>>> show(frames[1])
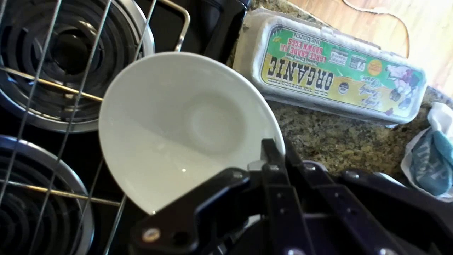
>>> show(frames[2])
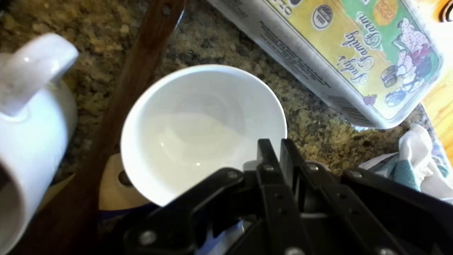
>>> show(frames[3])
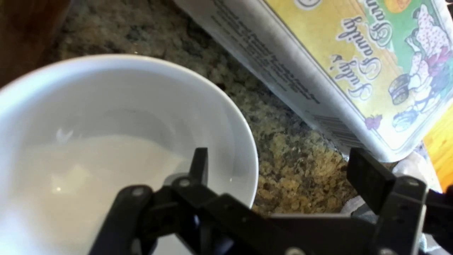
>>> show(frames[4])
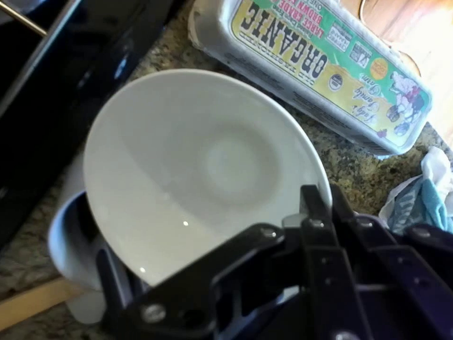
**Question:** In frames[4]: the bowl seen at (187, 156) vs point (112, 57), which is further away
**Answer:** Point (112, 57)

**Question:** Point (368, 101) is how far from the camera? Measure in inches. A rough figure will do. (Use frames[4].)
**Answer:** About 14 inches

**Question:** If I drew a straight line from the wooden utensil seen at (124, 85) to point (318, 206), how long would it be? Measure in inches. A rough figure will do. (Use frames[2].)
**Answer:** About 7 inches

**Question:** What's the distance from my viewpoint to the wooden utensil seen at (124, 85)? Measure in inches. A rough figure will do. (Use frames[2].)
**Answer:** About 8 inches

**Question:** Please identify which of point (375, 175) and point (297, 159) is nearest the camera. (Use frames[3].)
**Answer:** Point (375, 175)

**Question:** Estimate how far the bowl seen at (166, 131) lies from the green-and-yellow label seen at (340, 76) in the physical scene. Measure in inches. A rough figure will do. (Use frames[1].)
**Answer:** About 10 inches

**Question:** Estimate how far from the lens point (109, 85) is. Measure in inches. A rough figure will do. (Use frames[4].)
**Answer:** About 13 inches

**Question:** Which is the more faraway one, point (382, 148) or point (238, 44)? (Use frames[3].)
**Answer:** Point (382, 148)

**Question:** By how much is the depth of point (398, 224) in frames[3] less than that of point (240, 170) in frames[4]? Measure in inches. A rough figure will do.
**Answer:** 5 inches

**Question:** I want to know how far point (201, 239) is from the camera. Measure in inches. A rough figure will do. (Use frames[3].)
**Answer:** About 4 inches

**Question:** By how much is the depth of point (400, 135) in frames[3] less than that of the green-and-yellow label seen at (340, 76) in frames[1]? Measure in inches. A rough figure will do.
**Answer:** 6 inches

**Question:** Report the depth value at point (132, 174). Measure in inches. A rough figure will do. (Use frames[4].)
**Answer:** About 8 inches

